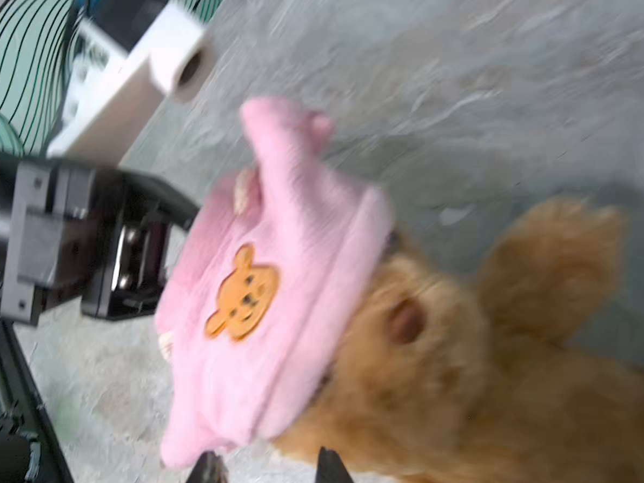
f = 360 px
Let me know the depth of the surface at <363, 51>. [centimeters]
43.4 cm
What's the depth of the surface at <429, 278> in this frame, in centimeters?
13.9 cm
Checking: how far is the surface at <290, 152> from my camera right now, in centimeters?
15.1 cm
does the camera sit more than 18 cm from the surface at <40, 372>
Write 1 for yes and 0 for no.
1
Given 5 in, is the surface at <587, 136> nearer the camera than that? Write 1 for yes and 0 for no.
0
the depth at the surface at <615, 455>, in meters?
0.163 m
